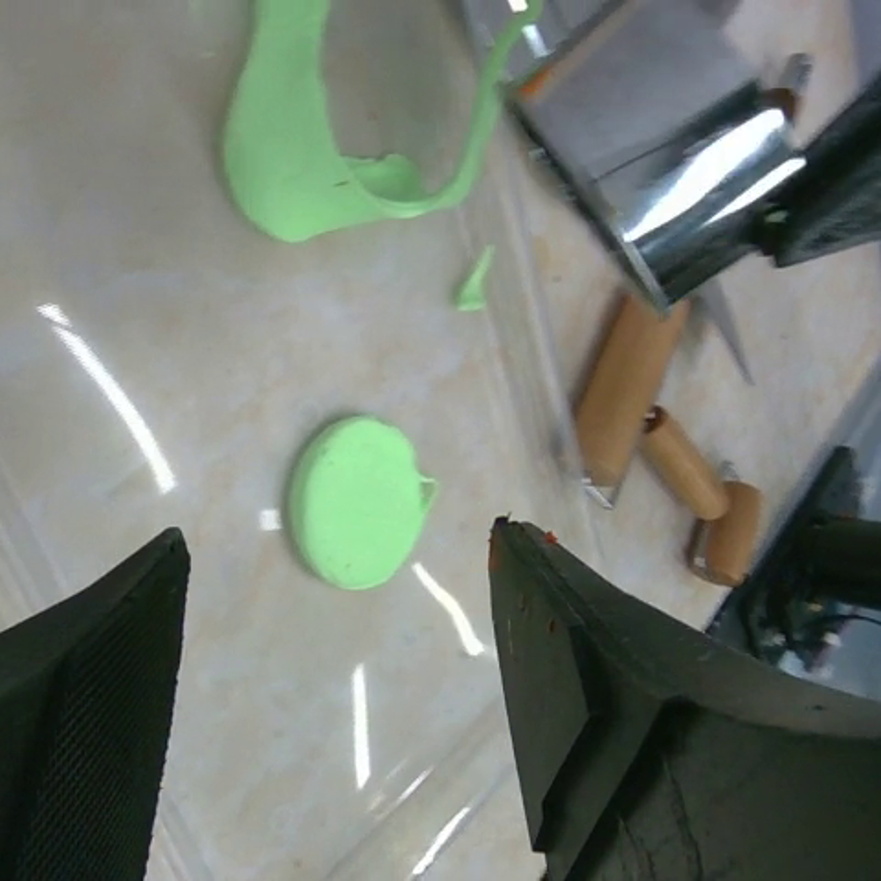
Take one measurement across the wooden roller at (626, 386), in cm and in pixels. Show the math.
Real size ≈ 3.3 cm
Edge pixels: (592, 373), (653, 398)
Apparent size = √((653 − 592)² + (398 − 373)²) = 66 px
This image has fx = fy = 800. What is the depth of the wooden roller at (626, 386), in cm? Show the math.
Depth = focal length × real size / apparent size = 800 × 3.3 / 66 = 40.0 cm
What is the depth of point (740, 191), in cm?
15.7
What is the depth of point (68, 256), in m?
0.229
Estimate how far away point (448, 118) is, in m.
0.325
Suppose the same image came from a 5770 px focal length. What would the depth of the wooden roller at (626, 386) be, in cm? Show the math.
Depth = focal length × real size / apparent size = 5770 × 3.3 / 66 = 288.5 cm
